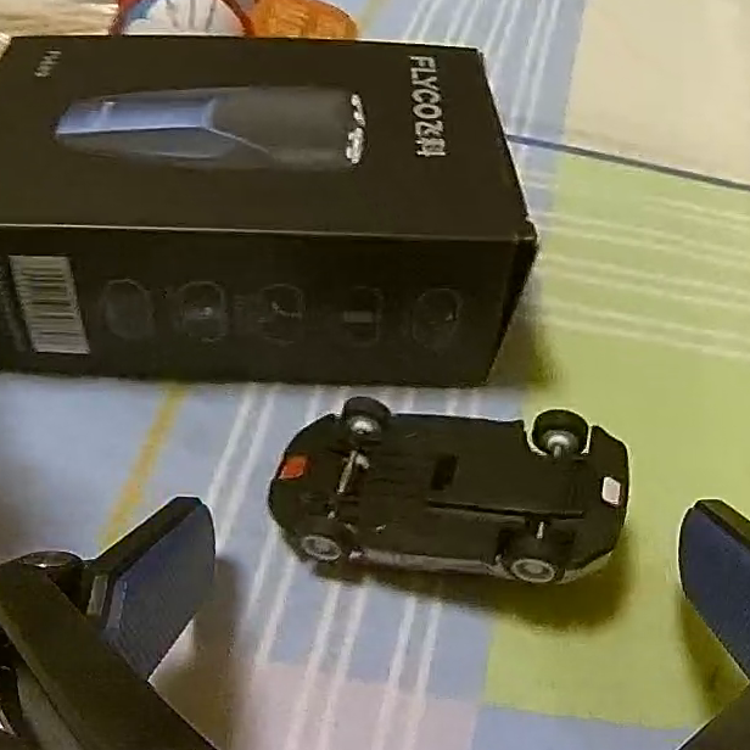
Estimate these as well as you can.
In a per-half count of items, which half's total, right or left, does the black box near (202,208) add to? Left.
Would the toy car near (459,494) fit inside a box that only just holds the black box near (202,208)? Yes.
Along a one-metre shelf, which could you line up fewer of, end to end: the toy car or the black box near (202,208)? The black box.
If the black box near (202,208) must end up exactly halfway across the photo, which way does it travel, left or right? Right.
